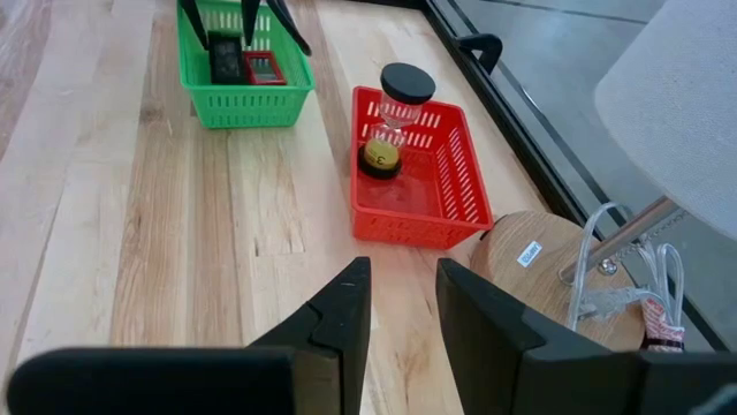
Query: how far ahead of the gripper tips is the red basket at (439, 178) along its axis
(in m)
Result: about 0.277 metres
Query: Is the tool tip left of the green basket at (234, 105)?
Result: no
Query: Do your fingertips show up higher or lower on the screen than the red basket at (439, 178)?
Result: lower
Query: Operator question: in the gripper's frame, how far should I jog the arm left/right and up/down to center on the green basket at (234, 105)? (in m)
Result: left: 0.132 metres, then up: 0.026 metres
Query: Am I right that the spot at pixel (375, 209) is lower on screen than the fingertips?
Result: no
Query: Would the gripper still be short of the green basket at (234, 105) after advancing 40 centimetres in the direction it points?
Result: no
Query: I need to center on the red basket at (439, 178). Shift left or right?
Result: right
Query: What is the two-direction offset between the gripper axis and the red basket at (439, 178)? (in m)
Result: right: 0.061 metres, then down: 0.050 metres
